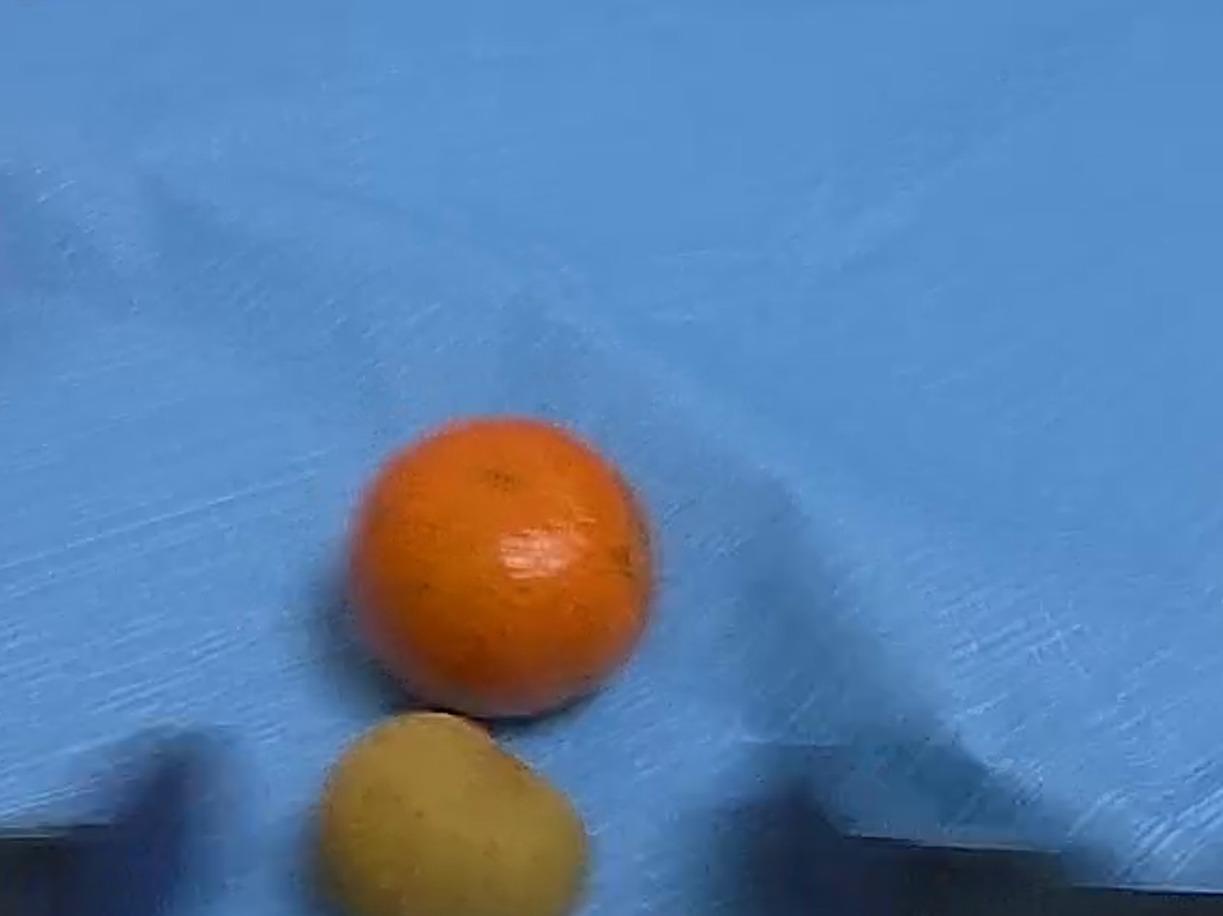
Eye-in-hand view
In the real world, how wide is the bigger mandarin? Somewhere near 36 millimetres.
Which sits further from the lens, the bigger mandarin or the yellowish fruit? It's the bigger mandarin.
